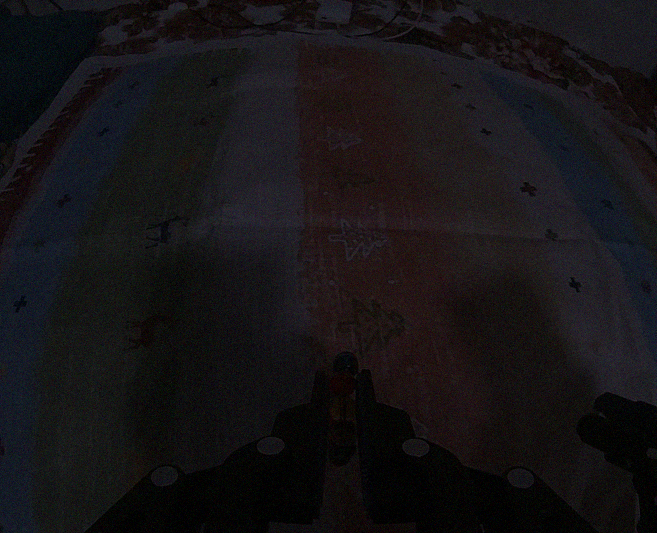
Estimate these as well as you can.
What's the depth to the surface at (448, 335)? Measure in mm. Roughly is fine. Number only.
207
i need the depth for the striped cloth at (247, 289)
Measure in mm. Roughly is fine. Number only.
213
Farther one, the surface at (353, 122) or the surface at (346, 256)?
surface at (353, 122)
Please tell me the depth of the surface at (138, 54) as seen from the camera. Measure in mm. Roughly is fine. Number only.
453
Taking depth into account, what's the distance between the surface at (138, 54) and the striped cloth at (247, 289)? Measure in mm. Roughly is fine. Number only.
549
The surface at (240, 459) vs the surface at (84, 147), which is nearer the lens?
surface at (240, 459)
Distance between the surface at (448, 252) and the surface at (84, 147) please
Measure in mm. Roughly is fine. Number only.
394
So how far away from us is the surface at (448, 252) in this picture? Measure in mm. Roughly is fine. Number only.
248
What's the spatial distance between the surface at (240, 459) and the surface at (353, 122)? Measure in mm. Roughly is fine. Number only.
341
